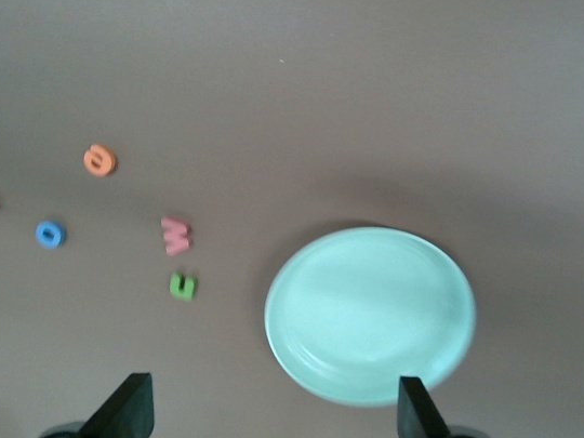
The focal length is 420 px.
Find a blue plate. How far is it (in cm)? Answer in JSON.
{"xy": [370, 307], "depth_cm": 41.9}
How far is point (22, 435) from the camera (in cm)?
51.7
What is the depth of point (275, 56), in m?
0.344
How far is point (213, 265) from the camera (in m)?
0.416
